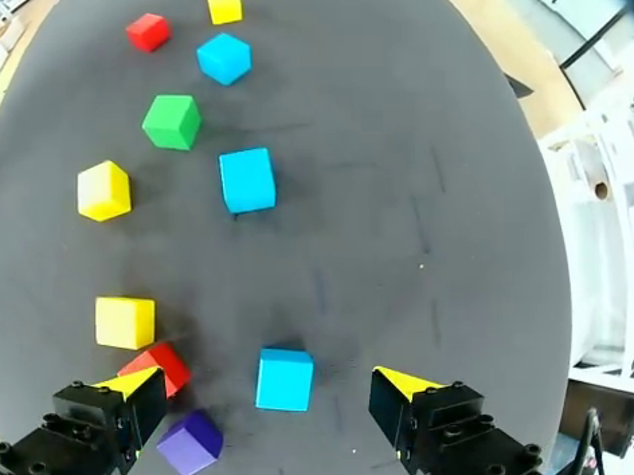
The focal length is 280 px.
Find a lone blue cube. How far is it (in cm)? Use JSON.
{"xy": [285, 380], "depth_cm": 14.9}
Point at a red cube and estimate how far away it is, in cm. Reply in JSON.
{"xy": [171, 365], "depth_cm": 16.2}
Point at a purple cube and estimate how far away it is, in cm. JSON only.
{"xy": [191, 443], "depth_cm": 14.4}
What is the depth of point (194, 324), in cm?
18.0
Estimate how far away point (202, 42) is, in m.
0.198
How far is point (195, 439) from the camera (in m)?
0.145
